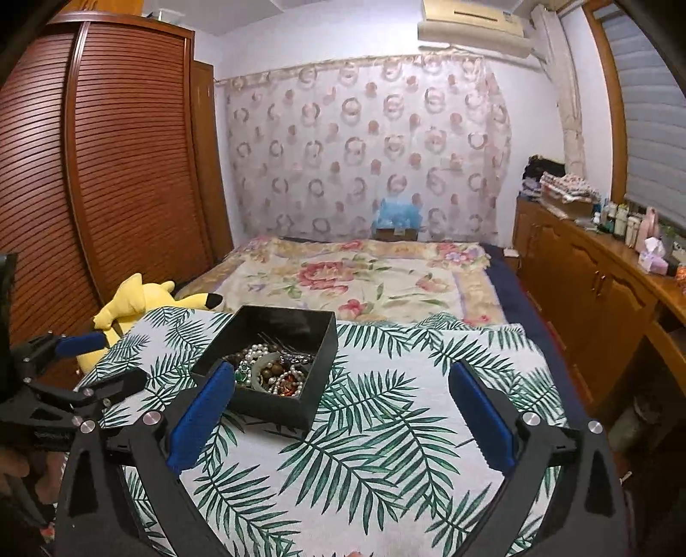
> Between the spot at column 425, row 77 and the spot at column 491, row 417, what's closest to the camera?
The spot at column 491, row 417
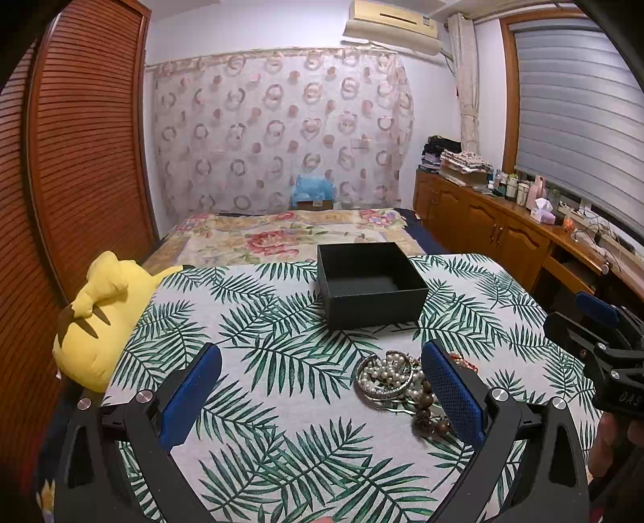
> Between the spot at column 438, row 310 and the spot at column 355, row 129, what's closest to the camera?
The spot at column 438, row 310
